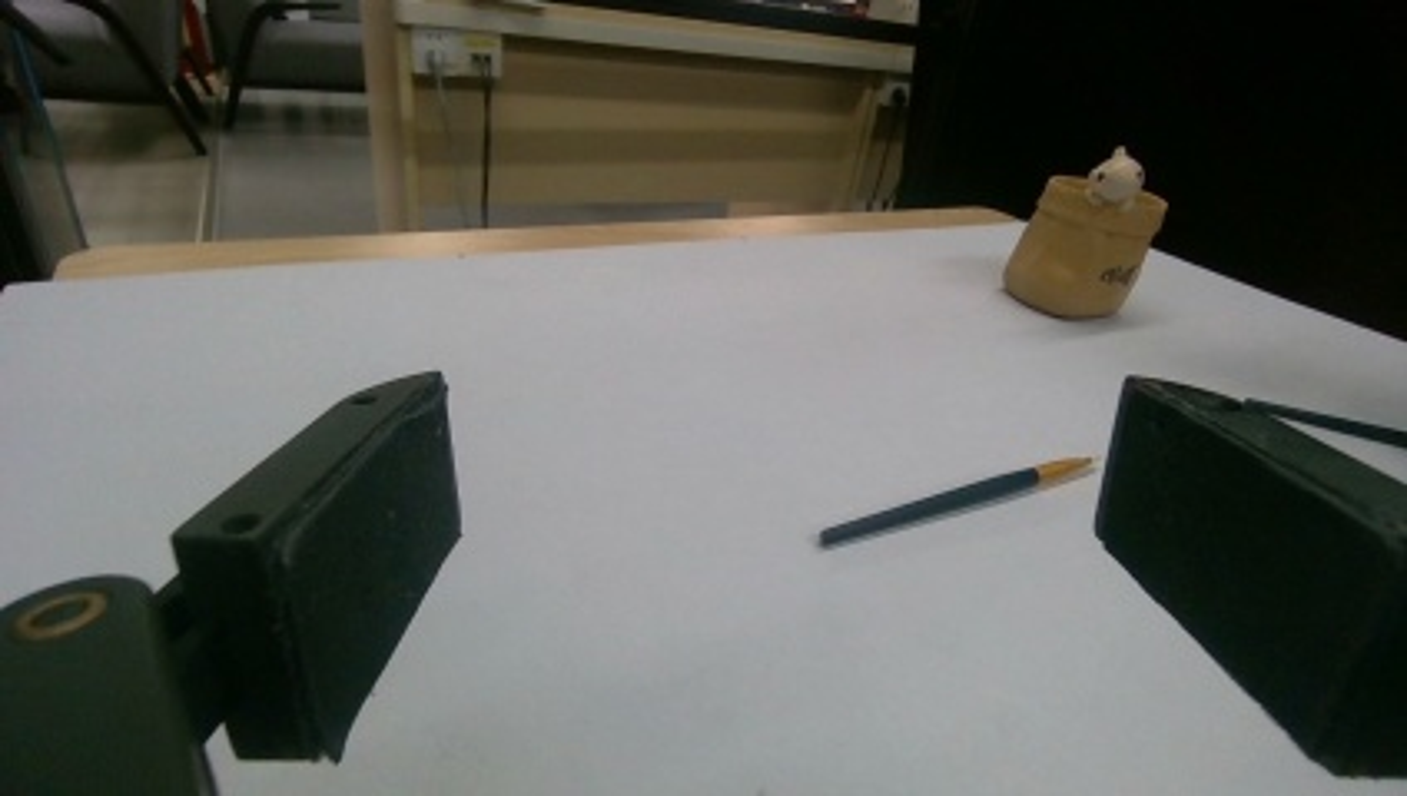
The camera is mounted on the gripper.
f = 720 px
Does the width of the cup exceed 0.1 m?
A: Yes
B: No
B
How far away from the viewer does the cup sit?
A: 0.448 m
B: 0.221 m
A
